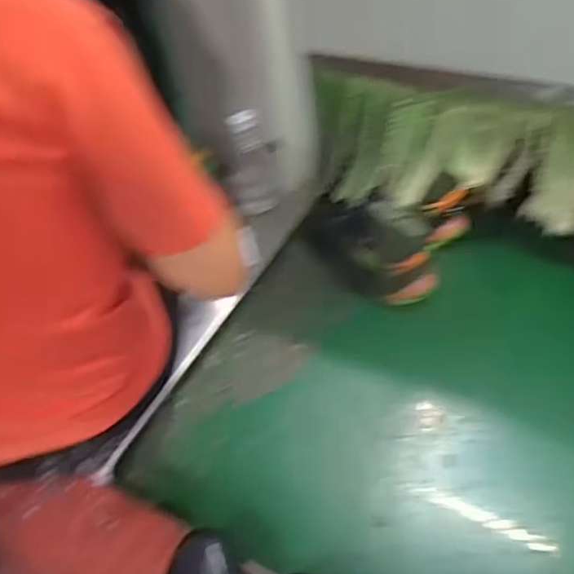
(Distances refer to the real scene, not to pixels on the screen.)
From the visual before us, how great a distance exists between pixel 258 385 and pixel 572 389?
0.42 m

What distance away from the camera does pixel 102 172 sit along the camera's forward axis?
0.48 meters

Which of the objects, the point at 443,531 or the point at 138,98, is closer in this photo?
the point at 138,98

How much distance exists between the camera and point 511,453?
74.5 cm

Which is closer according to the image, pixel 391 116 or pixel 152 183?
pixel 152 183

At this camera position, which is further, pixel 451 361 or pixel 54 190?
pixel 451 361

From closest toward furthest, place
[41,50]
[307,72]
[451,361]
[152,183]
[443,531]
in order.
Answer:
1. [41,50]
2. [152,183]
3. [443,531]
4. [451,361]
5. [307,72]

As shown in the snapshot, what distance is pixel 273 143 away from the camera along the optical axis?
97.6 centimetres

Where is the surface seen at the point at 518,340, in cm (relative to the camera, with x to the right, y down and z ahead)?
(32.5, 7.5, 81.4)

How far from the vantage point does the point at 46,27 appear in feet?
1.40

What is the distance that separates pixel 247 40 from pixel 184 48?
0.567 feet

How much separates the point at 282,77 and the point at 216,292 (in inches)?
18.50

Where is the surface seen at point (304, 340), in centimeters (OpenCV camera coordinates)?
(2.6, 7.9, 85.5)

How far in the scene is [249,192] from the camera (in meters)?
0.99

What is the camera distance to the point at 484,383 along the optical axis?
2.647 ft

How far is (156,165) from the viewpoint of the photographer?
513mm

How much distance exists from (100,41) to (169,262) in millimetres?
205

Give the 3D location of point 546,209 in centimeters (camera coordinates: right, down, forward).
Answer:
(37.7, -11.3, 84.2)

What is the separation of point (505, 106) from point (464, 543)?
0.57m

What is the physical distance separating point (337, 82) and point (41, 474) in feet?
2.27

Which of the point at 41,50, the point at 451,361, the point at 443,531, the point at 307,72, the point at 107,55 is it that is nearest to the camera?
the point at 41,50

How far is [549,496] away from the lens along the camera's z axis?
0.70 m

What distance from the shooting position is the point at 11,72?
1.345ft
